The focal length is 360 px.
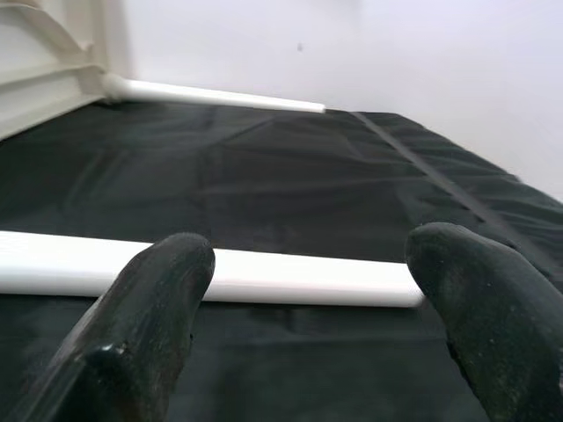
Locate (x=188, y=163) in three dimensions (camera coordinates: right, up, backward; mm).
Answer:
(-92, 42, -355)

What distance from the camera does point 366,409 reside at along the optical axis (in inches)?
5.70

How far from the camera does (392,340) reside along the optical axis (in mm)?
178

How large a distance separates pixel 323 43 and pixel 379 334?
0.601 m

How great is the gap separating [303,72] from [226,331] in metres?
0.596

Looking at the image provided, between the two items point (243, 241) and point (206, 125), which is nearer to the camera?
point (243, 241)

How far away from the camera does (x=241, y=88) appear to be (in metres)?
0.675

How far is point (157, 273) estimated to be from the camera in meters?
0.070

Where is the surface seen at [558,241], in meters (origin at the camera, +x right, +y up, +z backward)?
(0.228, -0.029, -0.289)

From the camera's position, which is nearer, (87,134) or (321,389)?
(321,389)

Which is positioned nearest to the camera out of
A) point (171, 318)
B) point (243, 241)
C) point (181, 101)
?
point (171, 318)

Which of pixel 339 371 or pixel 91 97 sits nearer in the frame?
pixel 339 371

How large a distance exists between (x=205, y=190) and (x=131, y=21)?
1.535ft

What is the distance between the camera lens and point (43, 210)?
24.9 centimetres

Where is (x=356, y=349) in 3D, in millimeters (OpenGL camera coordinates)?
(37, -69, -171)

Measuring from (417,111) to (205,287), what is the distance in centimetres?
73.7

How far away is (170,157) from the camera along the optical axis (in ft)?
1.198

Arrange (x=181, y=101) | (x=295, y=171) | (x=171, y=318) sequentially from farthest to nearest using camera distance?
(x=181, y=101), (x=295, y=171), (x=171, y=318)

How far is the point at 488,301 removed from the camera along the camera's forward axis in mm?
68

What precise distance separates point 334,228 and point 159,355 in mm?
214

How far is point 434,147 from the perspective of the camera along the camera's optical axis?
511mm

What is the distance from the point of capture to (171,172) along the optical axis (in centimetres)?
33.0

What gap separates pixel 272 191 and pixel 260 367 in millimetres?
179
